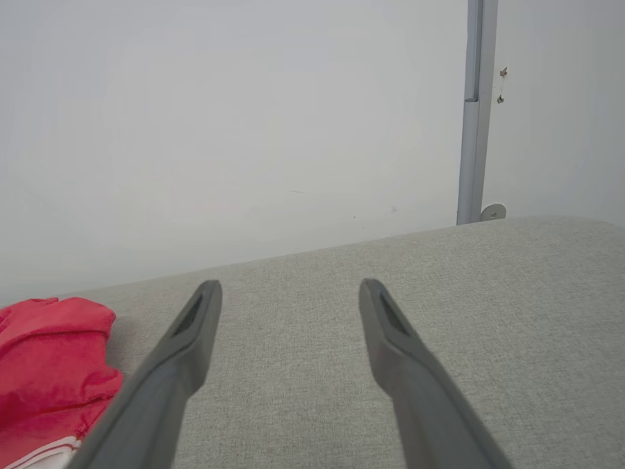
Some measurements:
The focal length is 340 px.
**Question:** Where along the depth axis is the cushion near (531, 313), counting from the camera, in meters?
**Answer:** 0.291 m

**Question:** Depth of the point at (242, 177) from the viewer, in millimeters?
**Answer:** 506 mm

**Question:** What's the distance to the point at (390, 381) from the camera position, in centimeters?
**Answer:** 8.2 cm

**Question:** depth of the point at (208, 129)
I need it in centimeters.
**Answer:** 46.6 cm

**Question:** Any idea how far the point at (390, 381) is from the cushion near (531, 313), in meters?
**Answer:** 0.265 m

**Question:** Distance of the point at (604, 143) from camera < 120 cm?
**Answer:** Yes

